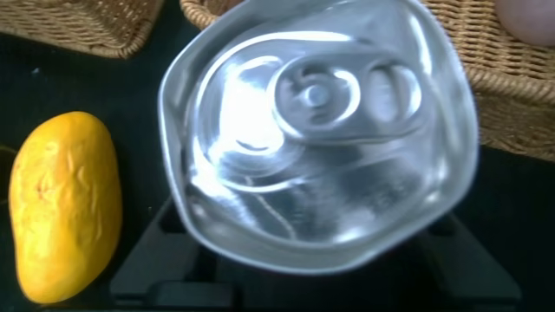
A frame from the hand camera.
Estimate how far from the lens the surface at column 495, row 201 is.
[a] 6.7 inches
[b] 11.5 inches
[a]

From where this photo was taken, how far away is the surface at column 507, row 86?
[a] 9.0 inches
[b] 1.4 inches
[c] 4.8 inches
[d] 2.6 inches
[c]

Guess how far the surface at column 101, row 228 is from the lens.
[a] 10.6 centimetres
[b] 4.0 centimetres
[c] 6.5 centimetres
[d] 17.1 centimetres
[d]

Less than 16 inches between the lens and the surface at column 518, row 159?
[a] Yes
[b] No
[a]

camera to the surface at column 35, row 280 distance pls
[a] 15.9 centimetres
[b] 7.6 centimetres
[a]

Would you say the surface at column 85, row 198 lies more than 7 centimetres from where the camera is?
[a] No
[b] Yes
[b]

